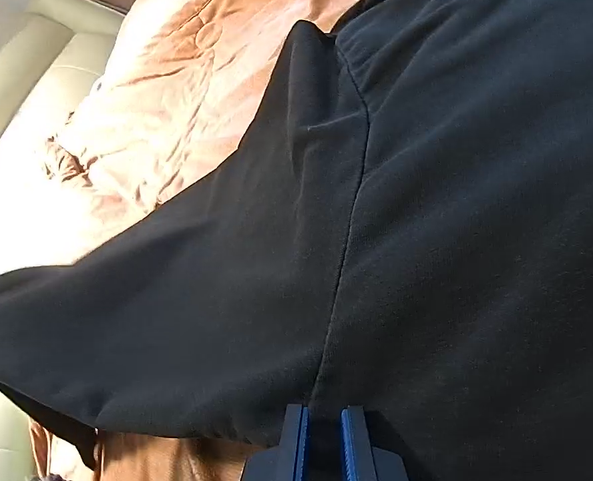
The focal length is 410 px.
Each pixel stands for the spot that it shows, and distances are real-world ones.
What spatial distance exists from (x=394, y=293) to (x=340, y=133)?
77mm

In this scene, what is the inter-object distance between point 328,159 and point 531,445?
12.4cm

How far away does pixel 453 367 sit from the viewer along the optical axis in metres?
0.103

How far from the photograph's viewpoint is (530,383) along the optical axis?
0.086m

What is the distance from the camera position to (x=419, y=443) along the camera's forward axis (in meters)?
0.103

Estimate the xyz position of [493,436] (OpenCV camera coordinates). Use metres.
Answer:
(0.049, 0.048, 0.089)

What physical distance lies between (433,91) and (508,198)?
0.057 meters

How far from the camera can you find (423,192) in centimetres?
12.6

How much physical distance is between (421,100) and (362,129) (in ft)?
0.090

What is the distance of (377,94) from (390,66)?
1.7 centimetres

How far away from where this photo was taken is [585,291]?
3.17 inches

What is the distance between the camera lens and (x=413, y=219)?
0.409 ft

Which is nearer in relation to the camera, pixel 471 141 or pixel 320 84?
pixel 471 141

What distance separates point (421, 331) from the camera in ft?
0.370

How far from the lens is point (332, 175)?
161 mm

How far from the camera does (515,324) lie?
0.093 meters

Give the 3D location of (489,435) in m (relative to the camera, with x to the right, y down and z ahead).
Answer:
(0.049, 0.048, 0.090)

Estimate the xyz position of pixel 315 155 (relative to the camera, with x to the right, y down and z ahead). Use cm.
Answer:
(0.7, -3.5, 17.0)
